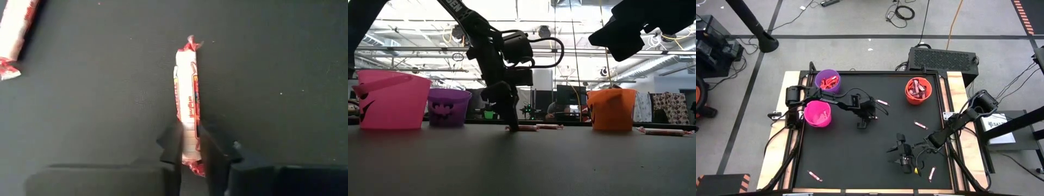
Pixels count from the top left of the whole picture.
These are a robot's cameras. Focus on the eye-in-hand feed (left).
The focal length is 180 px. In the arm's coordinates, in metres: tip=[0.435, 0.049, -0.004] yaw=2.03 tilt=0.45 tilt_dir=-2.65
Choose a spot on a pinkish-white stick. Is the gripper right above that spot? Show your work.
Pinkish-white stick: pixel (187, 111)
Going straight down, the gripper lands at: (191, 130)
Error right in the image ≈ -0.003 m
Error up in the image ≈ 0.012 m
Image right, in the arm's axes = (cos(yaw), sin(yaw)) = (cos(2.03), sin(2.03)) = (-0.443, 0.896)
Image up, in the arm's axes = (-sin(yaw), cos(yaw)) = (-0.896, -0.443)
Move = error right · image right + error up · image up = -0.003 · (-0.443, 0.896) + 0.012 · (-0.896, -0.443) = (-0.009, -0.008) m
Target = tip + move = (0.435, 0.049) + (-0.009, -0.008) = (0.426, 0.041) m
Length of the move = √((-0.009)² + (-0.008)²) = 0.012 m
Lined up (within 0.02 m)? 0.012 < 0.02, so yes
